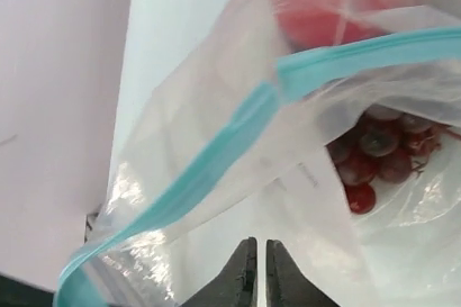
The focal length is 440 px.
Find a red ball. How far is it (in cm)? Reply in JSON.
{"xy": [361, 195], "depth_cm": 25.0}
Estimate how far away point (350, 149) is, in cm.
23.6
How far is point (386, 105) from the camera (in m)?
0.224
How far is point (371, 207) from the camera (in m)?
0.258
